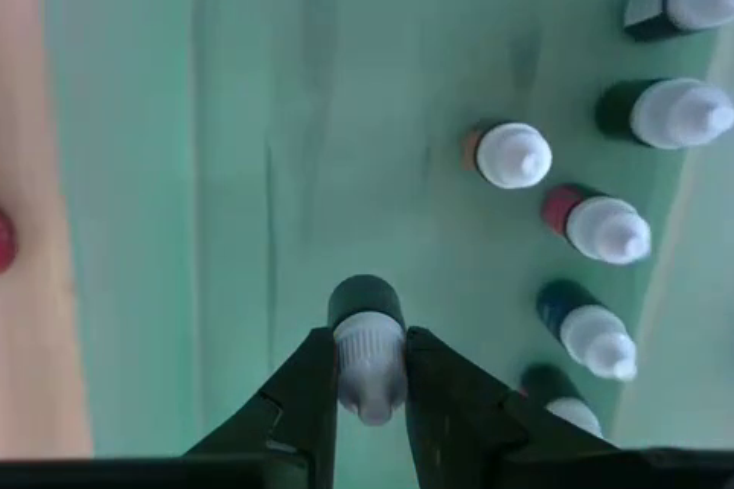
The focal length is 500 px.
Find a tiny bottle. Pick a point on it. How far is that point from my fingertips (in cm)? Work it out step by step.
Where the fingertips would meet: at (378, 355), depth ≈ 10.9 cm
Tiny bottle: at (596, 220), depth ≈ 13.6 cm
Forward = object depth − fingertip depth = 13.6 − 10.9 = 2.7 cm
Right of the fingertips ≈ 6.3 cm
Down from the fingertips ≈ -3.3 cm
Total distance = √(forward² + right² + down²) = √(2.7² + 6.3² + (-3.3)²) = 7.6 cm
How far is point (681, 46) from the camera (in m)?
0.15
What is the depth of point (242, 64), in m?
0.17
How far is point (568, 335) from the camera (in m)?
0.15
